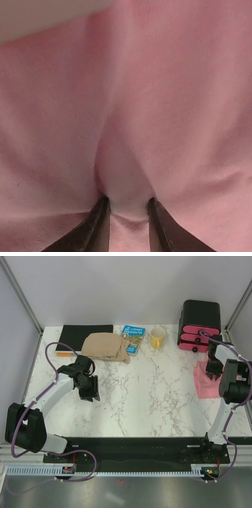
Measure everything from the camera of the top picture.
> What is the depth value of the pink t-shirt located at column 234, row 95?
a. 9.2 centimeters b. 14.1 centimeters c. 6.0 centimeters
b
> Is the pink t-shirt located at column 234, row 95 leftwards compared to the claw?
a. No b. Yes
a
